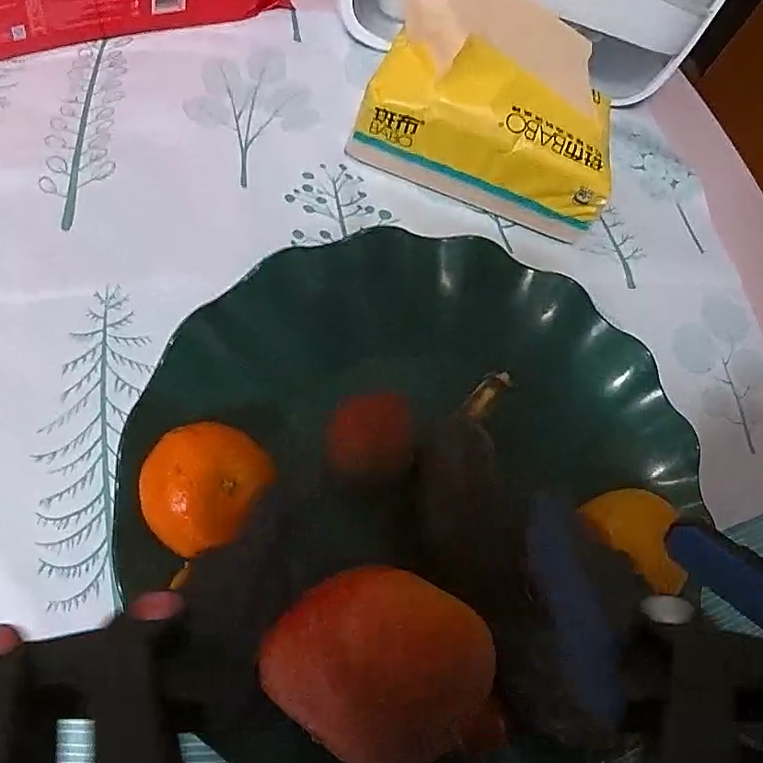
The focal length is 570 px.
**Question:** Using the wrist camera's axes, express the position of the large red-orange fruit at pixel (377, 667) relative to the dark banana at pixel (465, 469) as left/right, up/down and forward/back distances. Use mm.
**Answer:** 28 left, 41 down, 63 back

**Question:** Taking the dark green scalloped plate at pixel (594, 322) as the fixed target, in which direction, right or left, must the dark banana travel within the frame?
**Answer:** right

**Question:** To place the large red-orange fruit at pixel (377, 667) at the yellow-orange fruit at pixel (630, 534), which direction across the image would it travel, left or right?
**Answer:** right

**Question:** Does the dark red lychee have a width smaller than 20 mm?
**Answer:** No

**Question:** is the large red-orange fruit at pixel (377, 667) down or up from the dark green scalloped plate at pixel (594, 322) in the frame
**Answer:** down

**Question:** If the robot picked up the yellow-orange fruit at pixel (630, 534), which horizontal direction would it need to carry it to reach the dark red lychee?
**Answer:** left

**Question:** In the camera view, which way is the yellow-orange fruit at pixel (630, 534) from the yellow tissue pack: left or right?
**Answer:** right

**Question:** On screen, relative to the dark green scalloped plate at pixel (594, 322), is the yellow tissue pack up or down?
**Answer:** up

